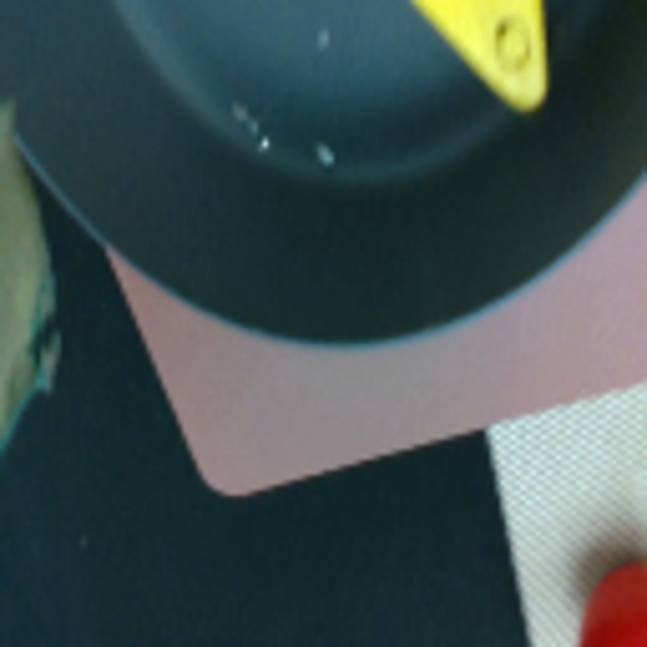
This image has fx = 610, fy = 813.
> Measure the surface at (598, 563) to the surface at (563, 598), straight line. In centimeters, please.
Around 1.8 cm.
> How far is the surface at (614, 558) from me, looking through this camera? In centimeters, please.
Around 22.4 cm.
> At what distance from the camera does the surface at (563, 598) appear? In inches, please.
Around 9.2 in.
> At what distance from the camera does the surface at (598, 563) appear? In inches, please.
Around 8.9 in.
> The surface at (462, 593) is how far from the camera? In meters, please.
Around 0.232 m.
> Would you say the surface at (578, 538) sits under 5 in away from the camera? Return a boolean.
False
